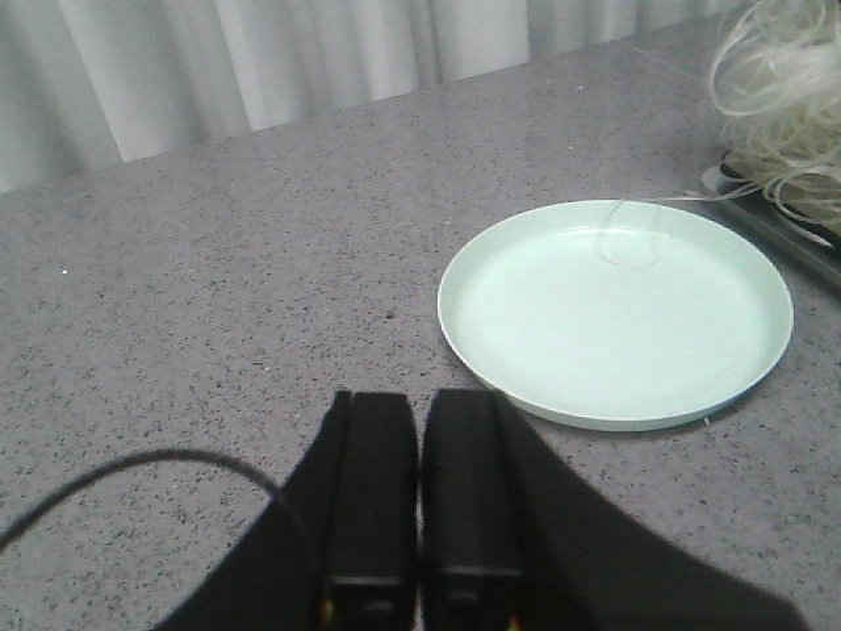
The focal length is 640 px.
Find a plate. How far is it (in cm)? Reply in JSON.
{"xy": [618, 316], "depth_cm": 36.4}
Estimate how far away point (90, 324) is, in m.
0.427
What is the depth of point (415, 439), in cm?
10.4
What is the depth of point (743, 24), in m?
0.401
